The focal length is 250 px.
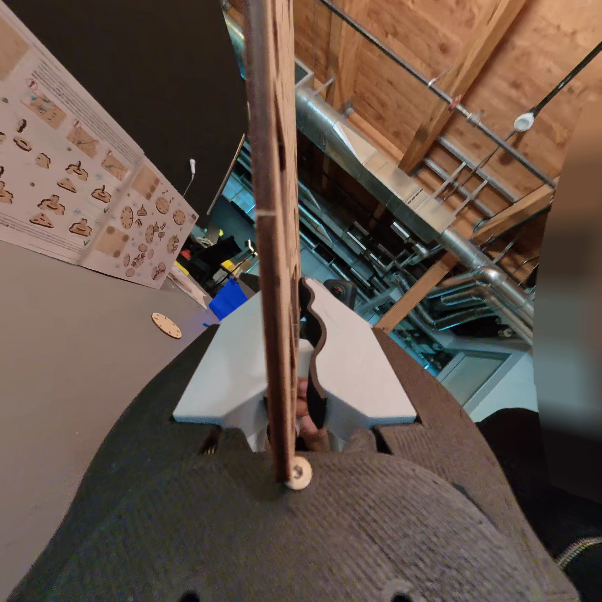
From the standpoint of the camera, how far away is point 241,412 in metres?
0.066

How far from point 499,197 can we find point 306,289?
370.4cm

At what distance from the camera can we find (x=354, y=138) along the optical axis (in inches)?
110.58

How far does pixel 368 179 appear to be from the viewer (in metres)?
2.897

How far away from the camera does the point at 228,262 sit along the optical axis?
447.4 cm

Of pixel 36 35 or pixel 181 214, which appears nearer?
pixel 36 35

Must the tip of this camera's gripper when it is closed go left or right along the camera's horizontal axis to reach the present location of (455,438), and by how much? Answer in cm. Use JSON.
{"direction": "right", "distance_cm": 3.6}

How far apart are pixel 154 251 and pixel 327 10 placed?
3.746 m

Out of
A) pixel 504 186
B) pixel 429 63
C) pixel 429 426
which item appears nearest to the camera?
pixel 429 426

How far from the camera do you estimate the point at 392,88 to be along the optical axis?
2.825m

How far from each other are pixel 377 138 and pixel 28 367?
13.431 ft

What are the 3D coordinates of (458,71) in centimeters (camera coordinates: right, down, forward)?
(119.7, -173.8, 191.4)

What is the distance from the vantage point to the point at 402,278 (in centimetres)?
428.3

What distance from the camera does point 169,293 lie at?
20.72 inches

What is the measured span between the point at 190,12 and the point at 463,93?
9.565 ft

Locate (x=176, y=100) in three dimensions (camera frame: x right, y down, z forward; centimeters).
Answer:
(-18.7, -30.0, 37.9)

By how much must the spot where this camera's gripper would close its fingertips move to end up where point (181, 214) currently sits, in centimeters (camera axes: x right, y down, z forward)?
(-22.0, -14.4, 31.0)

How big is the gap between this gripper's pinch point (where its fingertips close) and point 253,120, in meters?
0.113

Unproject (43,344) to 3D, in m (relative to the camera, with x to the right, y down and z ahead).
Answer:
(-0.190, 0.032, 0.187)

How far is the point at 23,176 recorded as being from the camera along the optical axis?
0.782ft

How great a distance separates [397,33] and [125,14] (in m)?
3.253

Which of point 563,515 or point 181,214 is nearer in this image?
point 563,515

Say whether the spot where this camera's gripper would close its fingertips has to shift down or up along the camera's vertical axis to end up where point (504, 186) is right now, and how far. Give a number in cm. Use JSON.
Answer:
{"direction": "up", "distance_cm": 120.7}

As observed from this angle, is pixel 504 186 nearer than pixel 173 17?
No

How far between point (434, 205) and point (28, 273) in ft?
10.469

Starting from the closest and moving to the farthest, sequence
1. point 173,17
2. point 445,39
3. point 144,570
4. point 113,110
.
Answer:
1. point 144,570
2. point 113,110
3. point 173,17
4. point 445,39

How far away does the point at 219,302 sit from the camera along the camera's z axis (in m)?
0.723
